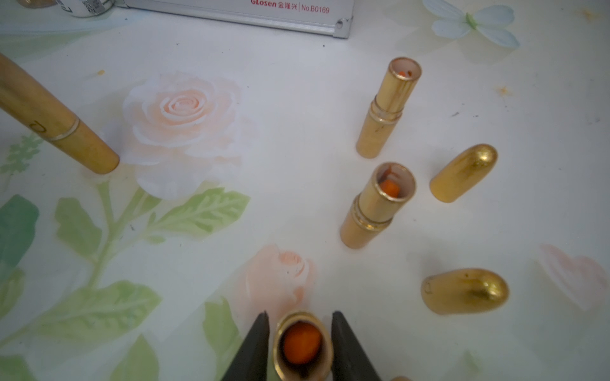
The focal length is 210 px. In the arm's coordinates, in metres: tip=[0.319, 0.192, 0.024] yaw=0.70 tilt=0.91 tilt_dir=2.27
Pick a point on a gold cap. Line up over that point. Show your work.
Gold cap: at (467, 170)
Going straight down, the gripper lands at: (300, 320)
Gap right in the image ≈ 0.095 m
Gap up in the image ≈ 0.072 m
Image right, in the arm's axes = (cos(yaw), sin(yaw)) = (cos(0.70), sin(0.70)) = (0.765, 0.644)
Image up, in the arm's axes = (-sin(yaw), cos(yaw)) = (-0.644, 0.765)
Move = gap right × image right + gap up × image up = 0.095 × (0.765, 0.644) + 0.072 × (-0.644, 0.765) = (0.026, 0.116) m
Goal = tip + move = (0.319, 0.192) + (0.026, 0.116) = (0.345, 0.308) m
Distance to move = √(0.026² + 0.116²) = 0.119 m
Lined up already (within 0.02 m)? 0.119 ≥ 0.02, so no
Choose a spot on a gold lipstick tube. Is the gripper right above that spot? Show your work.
Gold lipstick tube: at (403, 73)
Going straight down, the gripper lands at: (300, 320)
Gap right in the image ≈ 0.051 m
Gap up in the image ≈ 0.104 m
Image right, in the arm's axes = (cos(yaw), sin(yaw)) = (cos(0.70), sin(0.70)) = (0.765, 0.644)
Image up, in the arm's axes = (-sin(yaw), cos(yaw)) = (-0.644, 0.765)
Move = gap right × image right + gap up × image up = 0.051 × (0.765, 0.644) + 0.104 × (-0.644, 0.765) = (-0.028, 0.112) m
Goal = tip + move = (0.319, 0.192) + (-0.028, 0.112) = (0.291, 0.304) m
Distance to move = √((-0.028)² + 0.112²) = 0.115 m
Lined up (within 0.02 m)? 0.115 ≥ 0.02, so no
